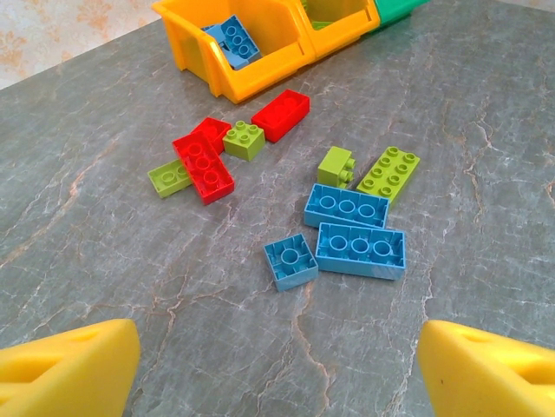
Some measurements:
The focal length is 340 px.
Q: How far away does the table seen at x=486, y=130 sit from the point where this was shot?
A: 13.9 in
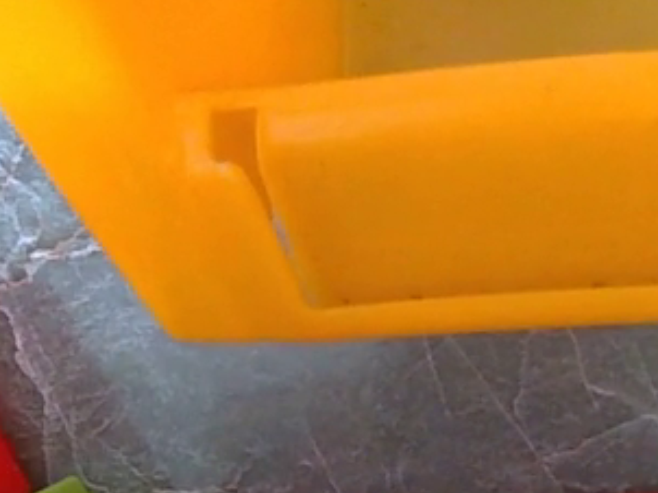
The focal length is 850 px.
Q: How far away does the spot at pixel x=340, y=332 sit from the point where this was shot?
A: 3.0 in
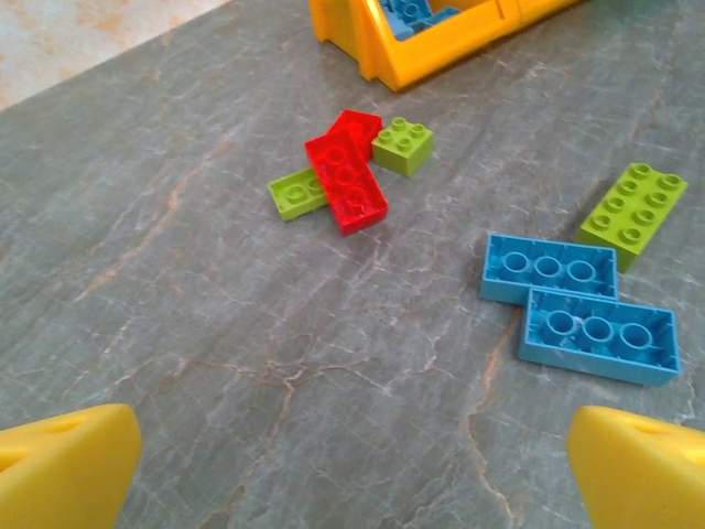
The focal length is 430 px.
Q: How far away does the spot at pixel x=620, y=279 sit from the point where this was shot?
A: 9.4 in
